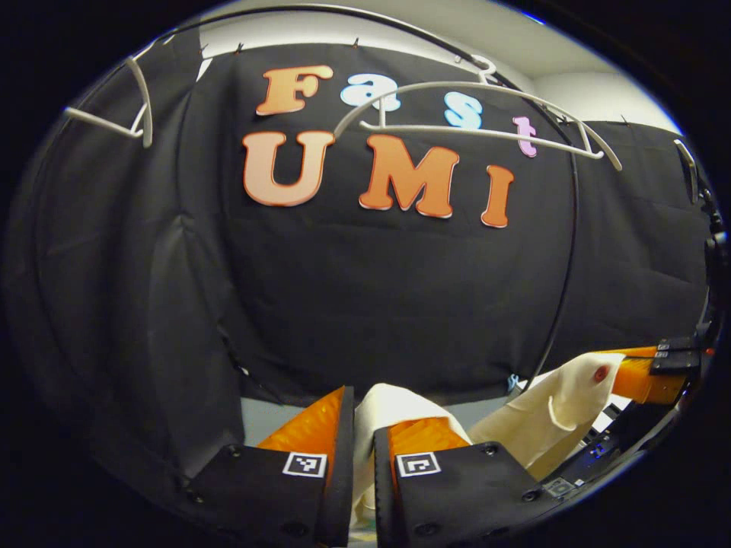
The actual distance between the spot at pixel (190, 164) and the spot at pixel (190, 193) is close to 14.0 centimeters.
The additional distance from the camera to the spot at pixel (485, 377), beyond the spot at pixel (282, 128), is 53.5 centimeters.
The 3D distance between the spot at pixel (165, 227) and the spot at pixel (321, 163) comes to 64.0 centimeters.
